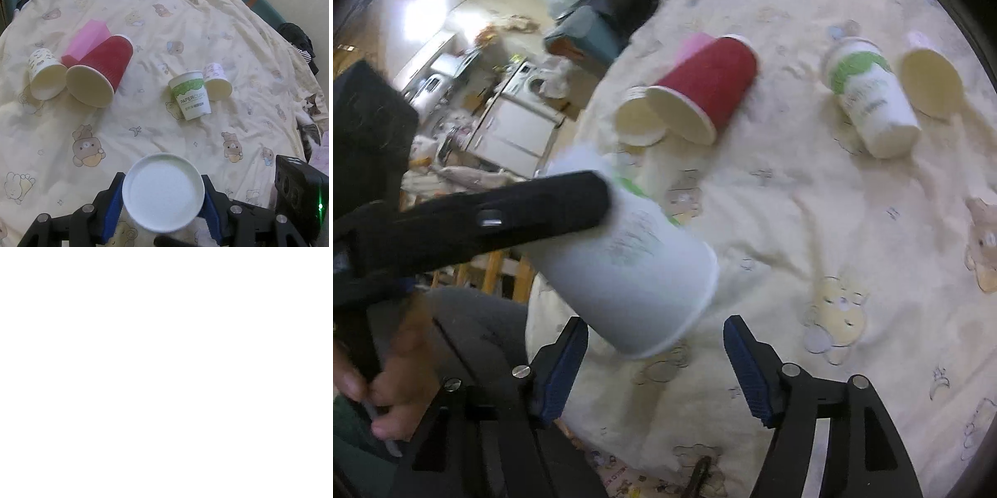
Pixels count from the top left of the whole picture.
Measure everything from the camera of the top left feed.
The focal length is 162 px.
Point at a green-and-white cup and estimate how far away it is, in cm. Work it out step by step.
Location: (191, 96)
Edge pixels: (183, 73), (197, 117)
Size in the image = √((197 - 183)² + (117 - 73)²) = 46 px
Actual size ≈ 8.4 cm
Distance = focal length · actual size / size in the image = 162 · 8.4 / 46 = 29.6 cm
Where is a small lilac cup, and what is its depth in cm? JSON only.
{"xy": [216, 84], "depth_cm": 31.8}
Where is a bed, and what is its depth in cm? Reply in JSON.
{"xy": [134, 115], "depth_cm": 27.9}
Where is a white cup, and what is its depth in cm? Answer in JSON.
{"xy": [163, 193], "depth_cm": 9.8}
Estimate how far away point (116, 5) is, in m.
0.336
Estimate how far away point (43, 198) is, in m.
0.175
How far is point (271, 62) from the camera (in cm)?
49.4
